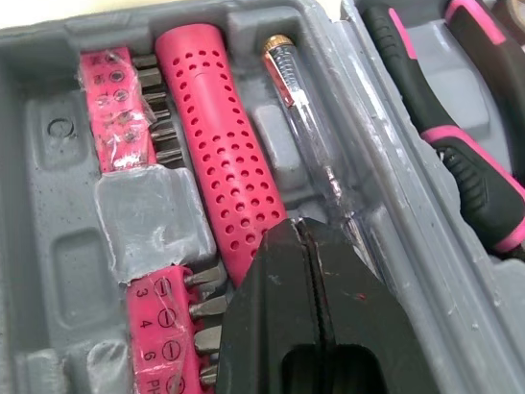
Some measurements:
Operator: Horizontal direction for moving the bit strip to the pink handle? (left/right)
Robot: Right
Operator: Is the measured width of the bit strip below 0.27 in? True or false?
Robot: False
